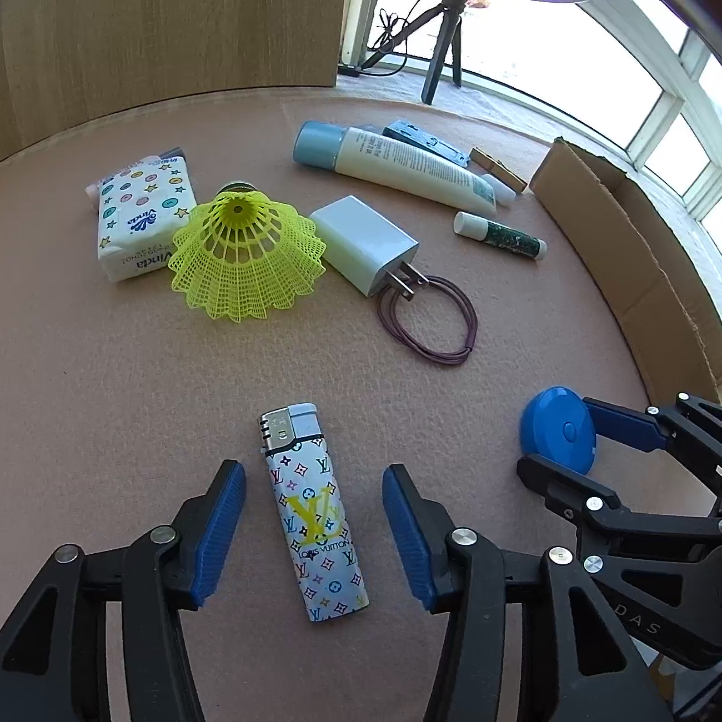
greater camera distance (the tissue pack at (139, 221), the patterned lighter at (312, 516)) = tissue pack
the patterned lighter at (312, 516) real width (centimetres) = 2.2
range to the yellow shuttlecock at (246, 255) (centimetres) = 13.8
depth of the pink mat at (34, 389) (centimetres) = 12.7
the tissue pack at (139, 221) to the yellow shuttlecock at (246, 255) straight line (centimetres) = 5.8
